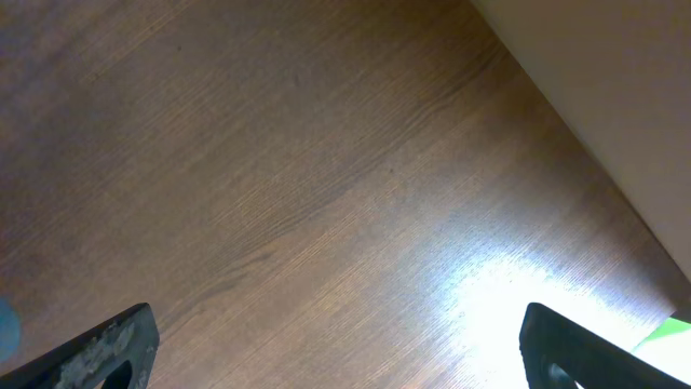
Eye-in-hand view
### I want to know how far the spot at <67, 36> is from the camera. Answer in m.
It's about 0.383 metres away.

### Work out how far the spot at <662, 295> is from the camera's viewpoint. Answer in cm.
It's 43.8 centimetres away.

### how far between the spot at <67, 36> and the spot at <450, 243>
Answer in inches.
About 19.4 inches apart.

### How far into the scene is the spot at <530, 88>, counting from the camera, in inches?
Its depth is about 16.8 inches.

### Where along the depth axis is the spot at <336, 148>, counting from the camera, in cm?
I'd say 40.5 centimetres.

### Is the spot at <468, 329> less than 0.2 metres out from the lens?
no

